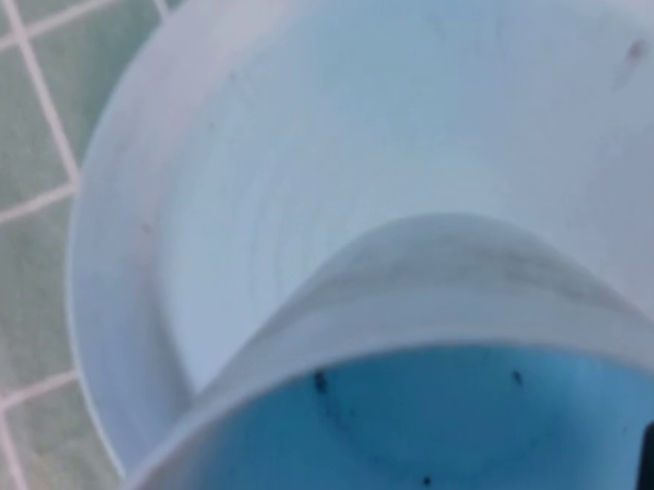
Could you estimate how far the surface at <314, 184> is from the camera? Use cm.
23.8 cm
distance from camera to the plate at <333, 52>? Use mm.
242 mm
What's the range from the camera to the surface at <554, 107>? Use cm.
23.5 cm
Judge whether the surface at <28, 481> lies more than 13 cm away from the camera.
Yes
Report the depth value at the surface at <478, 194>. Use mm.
233 mm
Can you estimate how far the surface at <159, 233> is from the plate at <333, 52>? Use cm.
6.8 cm
